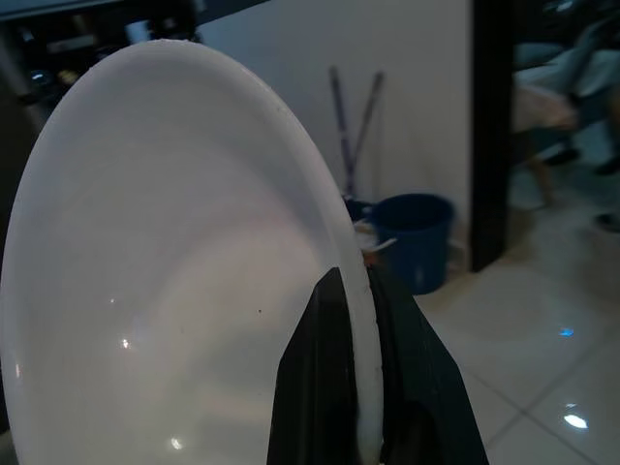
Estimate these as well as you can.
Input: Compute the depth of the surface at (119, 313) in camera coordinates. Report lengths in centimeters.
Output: Around 14.8 centimeters.
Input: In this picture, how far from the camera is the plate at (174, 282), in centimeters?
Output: Around 14.2 centimeters.
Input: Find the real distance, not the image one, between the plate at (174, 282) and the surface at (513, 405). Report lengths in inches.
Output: Around 39.3 inches.
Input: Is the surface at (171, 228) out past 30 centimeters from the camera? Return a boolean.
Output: False
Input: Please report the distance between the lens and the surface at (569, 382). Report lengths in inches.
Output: Around 36.0 inches.
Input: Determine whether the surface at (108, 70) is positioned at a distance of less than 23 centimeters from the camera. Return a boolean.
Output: True
